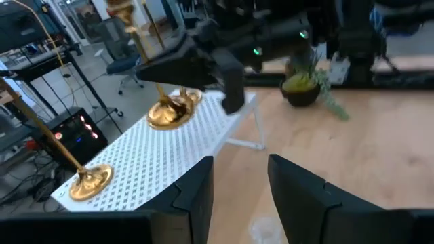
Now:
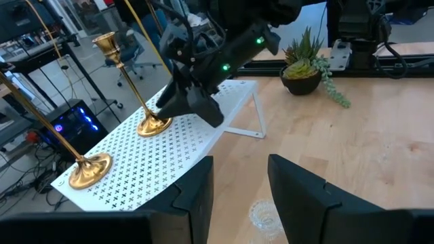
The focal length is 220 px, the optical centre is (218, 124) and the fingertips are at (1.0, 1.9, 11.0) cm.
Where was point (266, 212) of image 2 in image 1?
[265, 226]
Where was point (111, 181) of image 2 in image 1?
[112, 193]
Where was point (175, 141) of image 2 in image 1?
[176, 154]
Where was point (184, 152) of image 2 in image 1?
[185, 165]
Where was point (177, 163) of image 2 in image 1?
[177, 176]
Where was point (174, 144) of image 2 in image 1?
[175, 156]
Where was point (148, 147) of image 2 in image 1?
[148, 159]
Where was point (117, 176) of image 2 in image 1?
[118, 188]
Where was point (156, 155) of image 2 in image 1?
[157, 168]
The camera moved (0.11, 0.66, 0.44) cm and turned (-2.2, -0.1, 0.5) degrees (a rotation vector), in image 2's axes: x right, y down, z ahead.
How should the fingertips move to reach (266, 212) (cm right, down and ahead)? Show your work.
Match in image 1: (265, 226)
Lens distortion: small
With the camera's turn undone = (265, 226) rotated by (2.2, 0.1, -0.5) degrees = (265, 216)
Disparity in y = 216 - 212 = 4 px, too small to triangulate
Estimated depth ≈ 26.1 cm
Right of the camera ≈ 5.7 cm
Down from the camera ≈ 10.6 cm
Offset = (right, down, depth) - fingertips = (5.7, 10.6, 26.1) - (1.0, 1.9, 11.0) = (4.7, 8.7, 15.1) cm
Would closing now pinch that exact spot? no
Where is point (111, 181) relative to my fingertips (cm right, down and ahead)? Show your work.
Match in image 1: (112, 193)
Lens distortion: small
With the camera's turn undone = (112, 193) rotated by (2.2, 0.1, -0.5) degrees = (114, 185)
Disparity in y = 185 - 181 = 4 px, too small to triangulate
Estimated depth ≈ 30.5 cm
Right of the camera ≈ -15.0 cm
Down from the camera ≈ 8.0 cm
Offset = (right, down, depth) - fingertips = (-15.0, 8.0, 30.5) - (1.0, 1.9, 11.0) = (-16.0, 6.1, 19.5) cm
Would closing now pinch that exact spot? no
